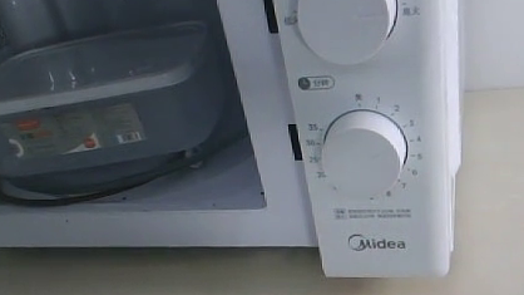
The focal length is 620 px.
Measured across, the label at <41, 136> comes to 3.2cm.
